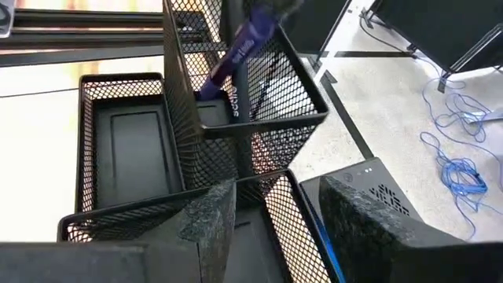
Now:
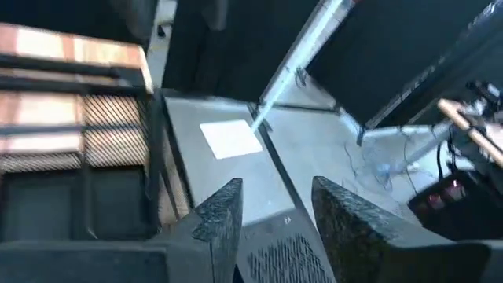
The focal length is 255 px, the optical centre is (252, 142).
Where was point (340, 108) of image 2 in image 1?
[416, 51]
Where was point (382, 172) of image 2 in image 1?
[472, 120]
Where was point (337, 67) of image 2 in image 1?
[413, 0]
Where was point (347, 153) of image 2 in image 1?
[426, 101]
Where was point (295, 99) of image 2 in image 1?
[360, 45]
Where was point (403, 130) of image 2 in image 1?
[501, 69]
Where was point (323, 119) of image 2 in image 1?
[395, 64]
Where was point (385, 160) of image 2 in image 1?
[476, 107]
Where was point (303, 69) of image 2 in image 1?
[369, 9]
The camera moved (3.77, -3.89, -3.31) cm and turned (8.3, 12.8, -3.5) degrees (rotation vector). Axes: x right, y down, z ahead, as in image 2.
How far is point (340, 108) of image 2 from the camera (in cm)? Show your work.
In image 1: (416, 51)
Lens distortion: small
Corrected for the turn = (416, 51) rotated by (-8.3, -12.8, 3.5) degrees = (344, 105)
Parallax in x = 344 − 340 = 4 px, too small to triangulate
Depth ≈ 255.4 cm
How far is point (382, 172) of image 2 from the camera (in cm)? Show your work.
In image 1: (472, 120)
Lens distortion: small
Corrected for the turn = (472, 120) rotated by (-8.3, -12.8, 3.5) degrees = (387, 168)
Parallax in x = 387 − 382 = 5 px, too small to triangulate
Depth ≈ 213.7 cm
